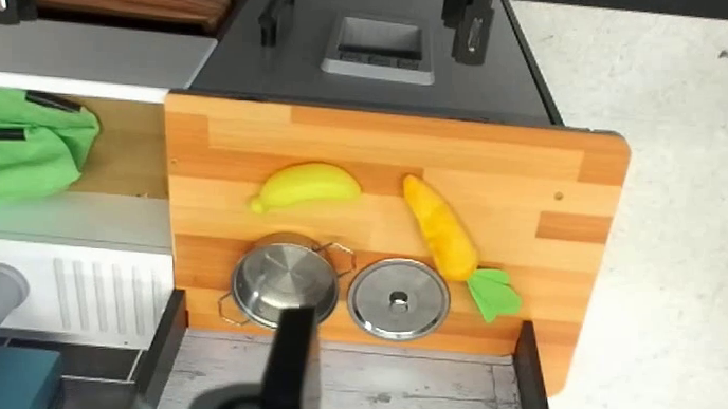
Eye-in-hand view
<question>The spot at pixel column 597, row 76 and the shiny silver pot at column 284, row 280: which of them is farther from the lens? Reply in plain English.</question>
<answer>The spot at pixel column 597, row 76 is deeper.</answer>
